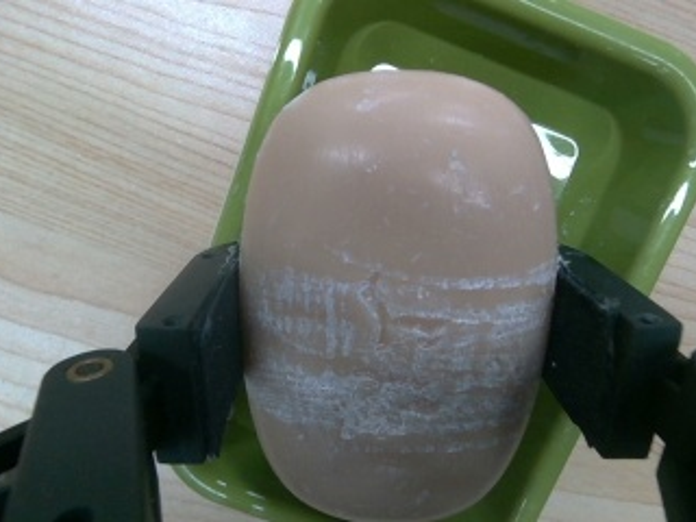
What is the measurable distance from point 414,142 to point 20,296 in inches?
5.22

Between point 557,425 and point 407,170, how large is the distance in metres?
0.080

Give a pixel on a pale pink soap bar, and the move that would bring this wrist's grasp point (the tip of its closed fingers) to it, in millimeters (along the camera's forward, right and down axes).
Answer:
(401, 286), offset (-40, -4, -3)

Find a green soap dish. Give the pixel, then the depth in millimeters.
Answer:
[664, 131], 102 millimeters

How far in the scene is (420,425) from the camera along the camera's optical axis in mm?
78

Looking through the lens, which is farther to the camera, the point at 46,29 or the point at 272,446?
the point at 46,29

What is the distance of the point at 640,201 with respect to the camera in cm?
10.6

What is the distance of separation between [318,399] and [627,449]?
0.050 metres

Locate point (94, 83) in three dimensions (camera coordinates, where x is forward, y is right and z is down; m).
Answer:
(0.131, -0.070, -0.049)

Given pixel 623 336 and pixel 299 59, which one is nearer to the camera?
pixel 623 336

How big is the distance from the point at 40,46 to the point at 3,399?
0.105 metres

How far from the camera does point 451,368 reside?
0.248ft

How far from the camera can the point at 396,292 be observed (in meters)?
0.072

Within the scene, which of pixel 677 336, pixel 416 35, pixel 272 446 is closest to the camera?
pixel 677 336

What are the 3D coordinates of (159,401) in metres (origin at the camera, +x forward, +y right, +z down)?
(0.068, -0.027, 0.020)

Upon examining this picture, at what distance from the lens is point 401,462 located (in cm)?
8.0

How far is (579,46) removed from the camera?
9.8cm

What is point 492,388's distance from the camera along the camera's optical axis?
78 millimetres

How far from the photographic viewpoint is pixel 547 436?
11.4cm
